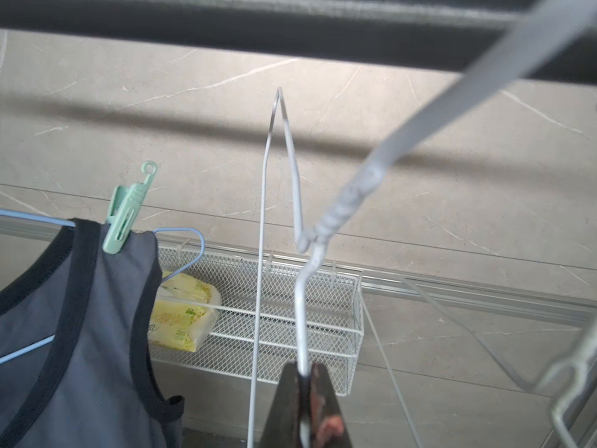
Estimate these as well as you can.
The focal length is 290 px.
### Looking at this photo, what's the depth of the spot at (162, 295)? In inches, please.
16.1 inches

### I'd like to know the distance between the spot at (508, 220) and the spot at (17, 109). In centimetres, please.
78.4 centimetres

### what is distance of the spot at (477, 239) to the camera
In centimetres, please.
43.5 centimetres

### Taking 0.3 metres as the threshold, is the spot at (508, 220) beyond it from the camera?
Yes

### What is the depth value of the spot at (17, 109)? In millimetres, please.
472 millimetres

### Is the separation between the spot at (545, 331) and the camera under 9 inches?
No

